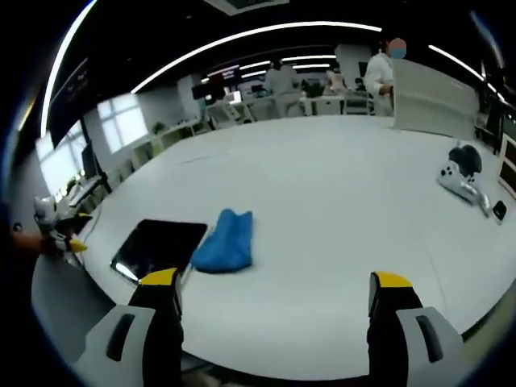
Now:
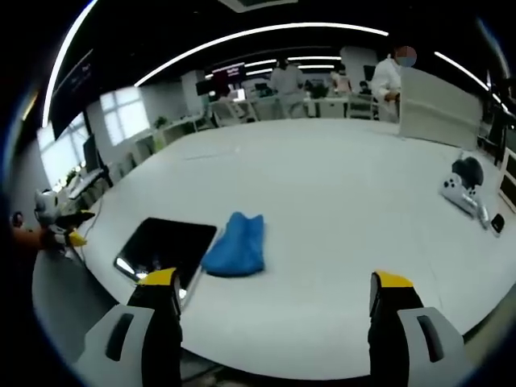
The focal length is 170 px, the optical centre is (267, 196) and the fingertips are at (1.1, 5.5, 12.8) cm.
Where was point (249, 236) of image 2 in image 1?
[238, 232]
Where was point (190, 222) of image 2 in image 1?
[183, 221]
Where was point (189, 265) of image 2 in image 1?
[180, 263]
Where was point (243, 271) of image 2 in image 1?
[232, 267]
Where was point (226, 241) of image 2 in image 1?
[216, 238]
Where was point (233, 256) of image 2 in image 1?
[222, 252]
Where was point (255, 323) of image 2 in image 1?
[243, 320]
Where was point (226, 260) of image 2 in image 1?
[214, 257]
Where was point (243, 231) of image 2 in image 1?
[232, 228]
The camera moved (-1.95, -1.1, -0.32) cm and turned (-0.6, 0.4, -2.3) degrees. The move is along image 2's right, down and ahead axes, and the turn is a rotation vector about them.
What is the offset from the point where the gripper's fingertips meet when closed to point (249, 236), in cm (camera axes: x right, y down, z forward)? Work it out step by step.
In image 1: (238, 232)
Lens distortion: small
With the camera's turn undone = (238, 232) rotated by (0.6, -0.4, 2.3) degrees = (235, 229)
Parallax in x = 235 - 249 = -14 px
Pixels from centre = 235 - 267 = -32 px
Depth = (focal length × move right - pixels from centre × move ahead) / parallax = (170 × (-1.95) - (-32) × (-0.32)) / (-14) = (-331.5 - 10.24) / (-14) = -341.74 / (-14) = 24.4 cm
Right of the camera ≈ -2.6 cm
Down from the camera ≈ 5.9 cm
From the fingertips = (right, down, depth) - fingertips = (-2.6, 5.9, 24.4) - (1.1, 5.5, 12.8) = (-3.7, 0.4, 11.6) cm
Would the fingertips close on that exact spot? no
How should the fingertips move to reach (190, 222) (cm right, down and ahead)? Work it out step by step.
In image 1: (183, 221)
Lens distortion: small
With the camera's turn undone = (183, 221) rotated by (0.6, -0.4, 2.3) degrees = (181, 216)
Parallax in x = 181 - 190 = -9 px, too small to triangulate
Depth by eye ≈ 32.4 cm
Right of the camera ≈ -15.9 cm
Down from the camera ≈ 5.3 cm
From the fingertips = (right, down, depth) - fingertips = (-15.9, 5.3, 32.4) - (1.1, 5.5, 12.8) = (-17.0, -0.2, 19.6) cm
Would the fingertips close on that exact spot? no
